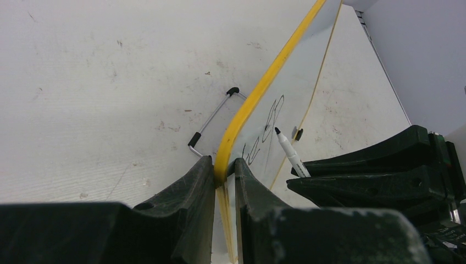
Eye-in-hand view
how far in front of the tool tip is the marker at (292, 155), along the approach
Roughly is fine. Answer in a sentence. Along the gripper's pointing direction, the marker at (292, 155) lies ahead of the fingertips by 2 inches.
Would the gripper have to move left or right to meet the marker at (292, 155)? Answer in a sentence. The marker at (292, 155) is positioned to the gripper's right.
